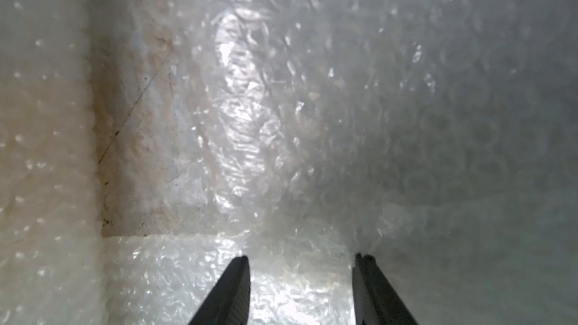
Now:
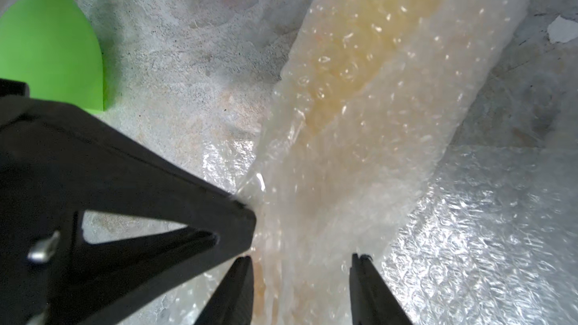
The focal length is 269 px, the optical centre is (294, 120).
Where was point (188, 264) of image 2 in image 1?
moved
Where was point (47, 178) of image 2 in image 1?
moved
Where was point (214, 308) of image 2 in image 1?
on the gripper
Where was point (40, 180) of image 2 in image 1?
moved
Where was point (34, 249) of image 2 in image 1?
moved
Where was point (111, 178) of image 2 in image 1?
moved
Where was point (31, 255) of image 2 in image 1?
moved
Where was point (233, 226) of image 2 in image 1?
moved
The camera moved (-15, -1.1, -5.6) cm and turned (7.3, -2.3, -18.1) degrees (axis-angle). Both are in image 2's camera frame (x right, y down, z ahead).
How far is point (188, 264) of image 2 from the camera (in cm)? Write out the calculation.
Same point in image 1: it moved, so can't triangulate
Depth by eye: about 10.0 cm
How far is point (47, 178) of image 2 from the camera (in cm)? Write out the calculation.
Same point in image 1: it moved, so can't triangulate
Depth by eye: about 6.5 cm
